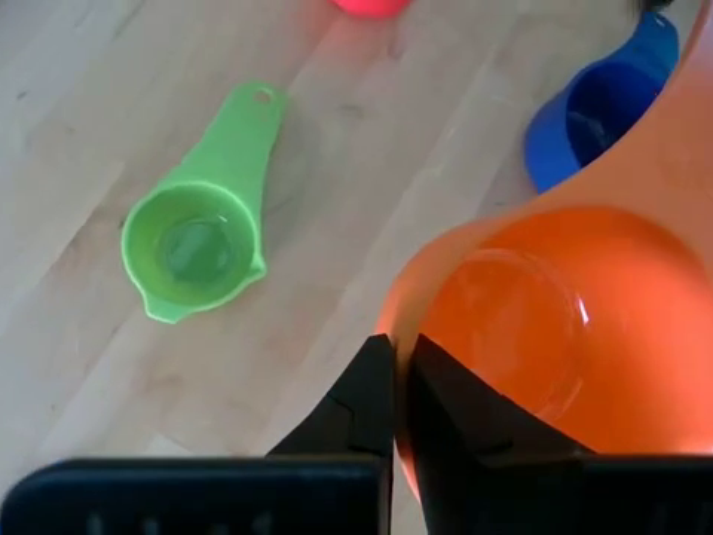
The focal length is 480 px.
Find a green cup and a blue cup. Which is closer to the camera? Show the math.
Green cup: at (193, 260), depth: about 27.0 cm
Blue cup: at (590, 113), depth: about 31.2 cm
Depths: 27.0 < 31.2
Closer to the camera: green cup
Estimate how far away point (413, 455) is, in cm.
8.6
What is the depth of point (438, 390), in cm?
7.4
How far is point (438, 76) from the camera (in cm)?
31.6
